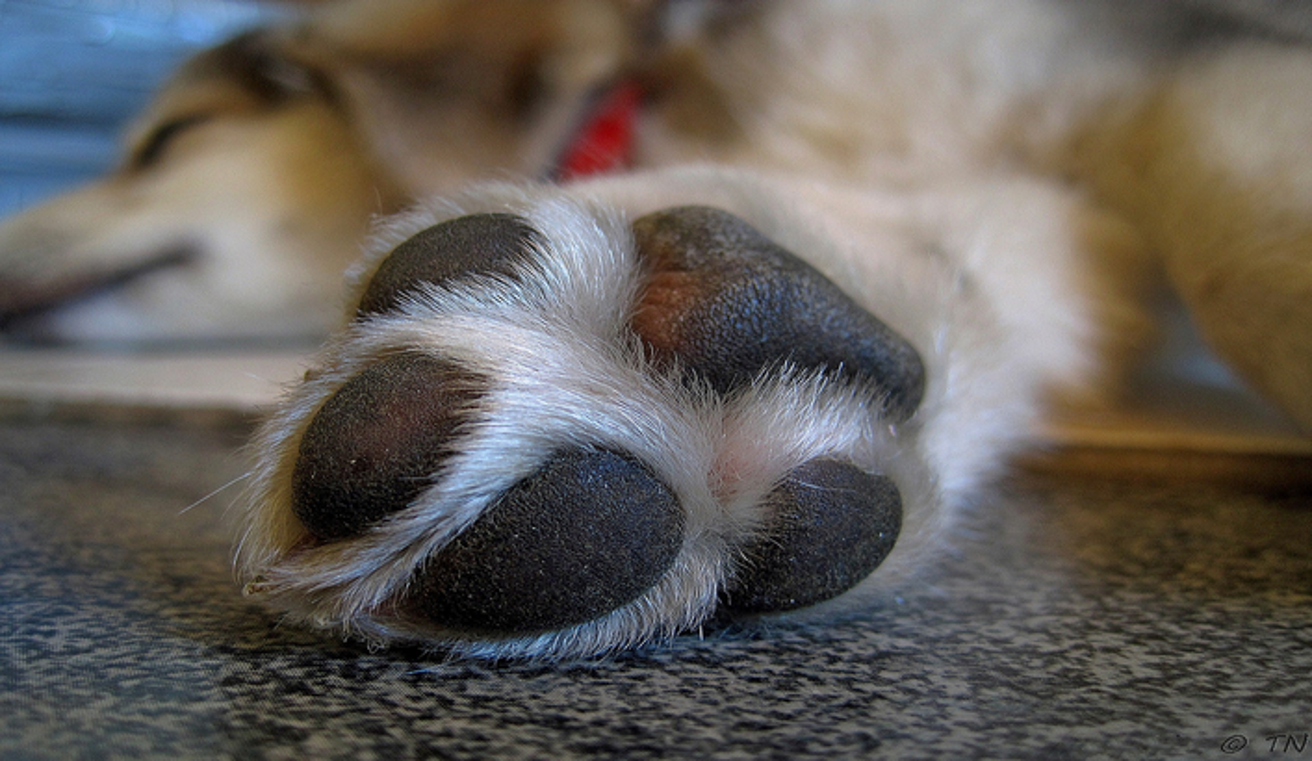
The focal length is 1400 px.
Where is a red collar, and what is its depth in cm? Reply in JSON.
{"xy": [602, 134], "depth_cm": 40.7}
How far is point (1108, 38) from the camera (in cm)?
37.2
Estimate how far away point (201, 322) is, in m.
0.556
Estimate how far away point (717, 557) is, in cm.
20.2
